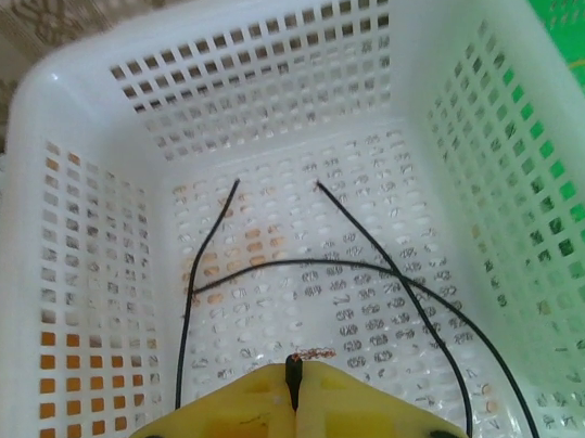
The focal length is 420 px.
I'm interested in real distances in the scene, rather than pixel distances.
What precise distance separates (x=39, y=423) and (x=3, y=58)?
0.254 metres

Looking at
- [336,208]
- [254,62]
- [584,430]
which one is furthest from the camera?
[336,208]

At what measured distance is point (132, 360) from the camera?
23.5cm

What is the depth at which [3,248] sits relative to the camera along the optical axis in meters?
0.193

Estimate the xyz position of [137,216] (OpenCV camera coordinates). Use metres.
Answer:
(-0.102, -0.002, 0.276)

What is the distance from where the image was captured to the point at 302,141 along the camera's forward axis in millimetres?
303

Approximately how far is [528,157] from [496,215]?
4.0 centimetres

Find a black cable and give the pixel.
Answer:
(377, 268)

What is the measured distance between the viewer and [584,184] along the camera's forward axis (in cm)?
16.9

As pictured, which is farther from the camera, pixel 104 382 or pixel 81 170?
pixel 81 170

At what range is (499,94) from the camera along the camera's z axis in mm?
206

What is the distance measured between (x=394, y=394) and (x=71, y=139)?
9.16 inches

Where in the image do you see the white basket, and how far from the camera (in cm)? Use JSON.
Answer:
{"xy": [79, 112], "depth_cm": 24.3}

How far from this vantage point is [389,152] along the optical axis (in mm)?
291

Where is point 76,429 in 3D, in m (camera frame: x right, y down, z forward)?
(-0.099, 0.097, 0.189)

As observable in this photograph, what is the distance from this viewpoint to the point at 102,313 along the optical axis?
0.223 metres

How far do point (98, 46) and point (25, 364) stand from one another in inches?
6.57

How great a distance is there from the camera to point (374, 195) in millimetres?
281

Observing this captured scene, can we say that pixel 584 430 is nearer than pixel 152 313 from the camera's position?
Yes
